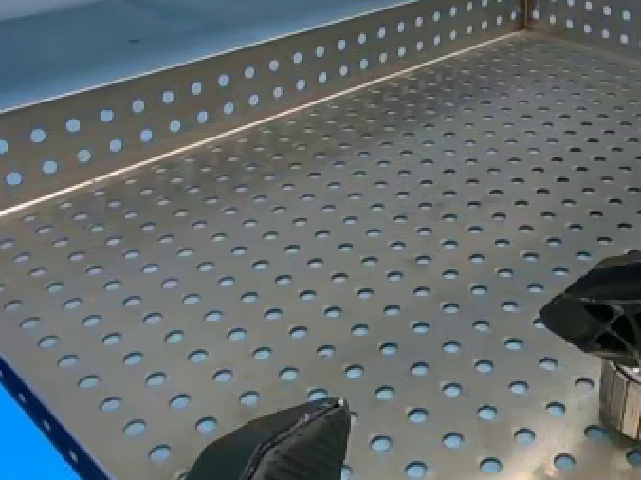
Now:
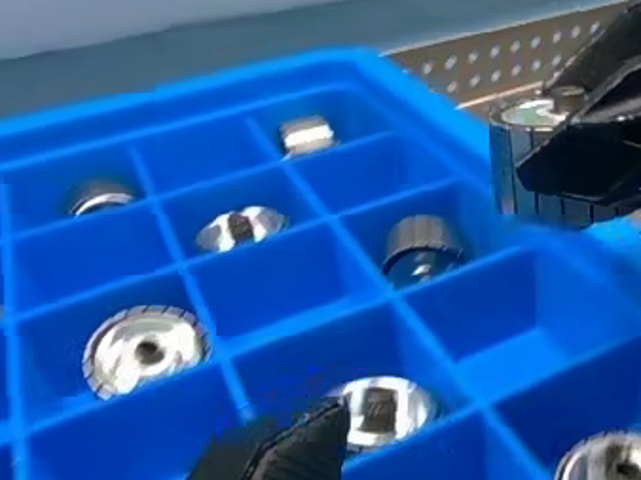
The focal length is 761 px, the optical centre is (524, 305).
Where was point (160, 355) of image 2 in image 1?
out of view
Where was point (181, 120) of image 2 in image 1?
out of view
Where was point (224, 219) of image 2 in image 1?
out of view
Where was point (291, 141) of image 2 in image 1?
out of view
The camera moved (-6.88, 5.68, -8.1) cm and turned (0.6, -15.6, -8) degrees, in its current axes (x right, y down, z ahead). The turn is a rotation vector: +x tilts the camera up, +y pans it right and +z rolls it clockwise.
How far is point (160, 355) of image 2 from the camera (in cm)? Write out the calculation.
Match in image 1: out of view, so can't triangulate
Depth by eye ≈ 21.9 cm
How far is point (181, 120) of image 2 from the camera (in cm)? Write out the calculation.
Match in image 1: out of view, so can't triangulate
Depth by eye ≈ 30.9 cm
